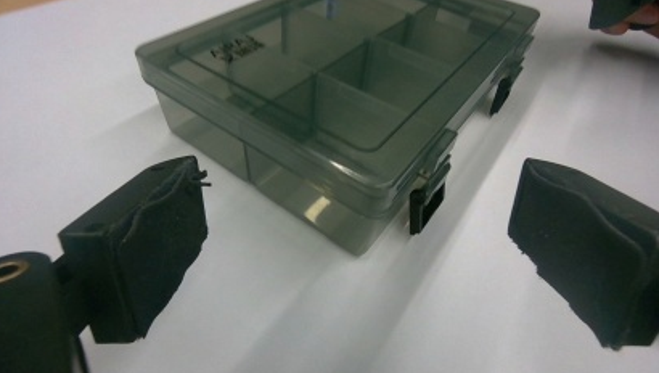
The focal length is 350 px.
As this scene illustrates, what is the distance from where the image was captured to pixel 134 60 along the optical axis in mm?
238

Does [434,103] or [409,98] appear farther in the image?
[409,98]

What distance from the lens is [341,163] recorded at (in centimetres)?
12.0

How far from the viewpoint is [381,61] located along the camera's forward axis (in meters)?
0.194

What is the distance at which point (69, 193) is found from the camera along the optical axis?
0.526 feet

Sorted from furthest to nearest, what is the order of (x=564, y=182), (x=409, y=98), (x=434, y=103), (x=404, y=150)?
(x=409, y=98) → (x=434, y=103) → (x=404, y=150) → (x=564, y=182)

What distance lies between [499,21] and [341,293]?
19.9 cm

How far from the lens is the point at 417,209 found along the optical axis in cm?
14.4

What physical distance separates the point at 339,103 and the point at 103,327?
11.8 centimetres

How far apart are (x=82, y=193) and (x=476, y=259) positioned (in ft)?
0.597

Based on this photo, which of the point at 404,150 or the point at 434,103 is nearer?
the point at 404,150

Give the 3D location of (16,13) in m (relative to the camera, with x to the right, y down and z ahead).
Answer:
(-0.237, -0.131, 0.266)

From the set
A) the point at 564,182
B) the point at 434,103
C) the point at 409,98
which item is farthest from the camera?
the point at 409,98

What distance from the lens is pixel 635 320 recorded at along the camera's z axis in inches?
2.37

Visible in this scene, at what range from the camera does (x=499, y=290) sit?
0.145 meters

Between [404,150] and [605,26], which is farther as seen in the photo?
[605,26]

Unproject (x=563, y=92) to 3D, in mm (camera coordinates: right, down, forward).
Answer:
(176, -71, 259)

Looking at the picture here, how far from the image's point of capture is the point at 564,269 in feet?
0.240

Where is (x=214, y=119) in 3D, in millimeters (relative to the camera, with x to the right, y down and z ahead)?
(-49, -28, 148)

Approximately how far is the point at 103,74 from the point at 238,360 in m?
0.203

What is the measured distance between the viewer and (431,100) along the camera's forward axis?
149 millimetres

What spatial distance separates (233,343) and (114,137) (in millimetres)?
131

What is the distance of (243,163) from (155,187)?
3.46 inches
